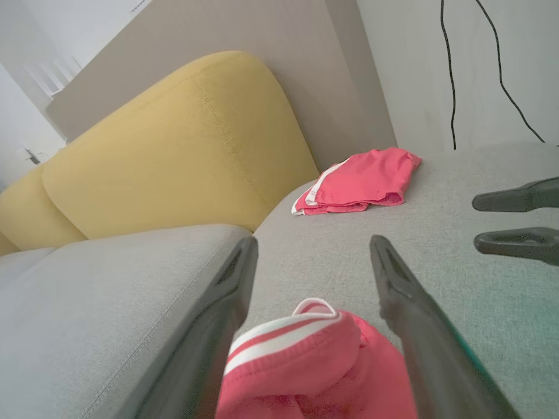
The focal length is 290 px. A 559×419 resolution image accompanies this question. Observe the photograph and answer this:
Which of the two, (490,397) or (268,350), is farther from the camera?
(268,350)

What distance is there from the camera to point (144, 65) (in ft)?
3.385

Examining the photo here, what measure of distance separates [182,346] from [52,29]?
6.552 ft

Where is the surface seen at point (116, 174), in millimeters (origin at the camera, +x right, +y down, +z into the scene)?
(-487, -105, 908)

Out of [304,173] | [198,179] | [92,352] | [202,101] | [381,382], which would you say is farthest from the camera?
[304,173]

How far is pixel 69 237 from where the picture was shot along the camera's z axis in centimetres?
145.2

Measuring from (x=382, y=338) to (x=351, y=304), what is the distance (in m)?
0.075

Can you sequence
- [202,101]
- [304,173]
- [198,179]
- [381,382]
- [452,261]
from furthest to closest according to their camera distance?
[304,173]
[198,179]
[202,101]
[452,261]
[381,382]

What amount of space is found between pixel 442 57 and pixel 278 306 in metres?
0.860

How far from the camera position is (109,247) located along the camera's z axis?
2.998 ft

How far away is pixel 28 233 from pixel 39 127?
0.607 metres

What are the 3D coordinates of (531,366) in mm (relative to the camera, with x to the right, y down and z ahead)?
(171, 107, 165)

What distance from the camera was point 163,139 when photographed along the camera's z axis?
2.325 ft

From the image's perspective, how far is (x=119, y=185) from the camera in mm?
939

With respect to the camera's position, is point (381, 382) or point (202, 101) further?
point (202, 101)

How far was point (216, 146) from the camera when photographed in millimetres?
650

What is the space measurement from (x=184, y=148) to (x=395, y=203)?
1.667 feet

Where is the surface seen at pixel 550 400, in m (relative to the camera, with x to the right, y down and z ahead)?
(0.169, 0.119, 0.147)

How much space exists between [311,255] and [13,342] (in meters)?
0.708

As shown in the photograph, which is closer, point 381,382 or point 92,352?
point 381,382

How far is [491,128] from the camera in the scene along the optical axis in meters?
0.817

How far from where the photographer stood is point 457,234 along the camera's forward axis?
0.944 feet

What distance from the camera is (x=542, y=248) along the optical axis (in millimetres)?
108
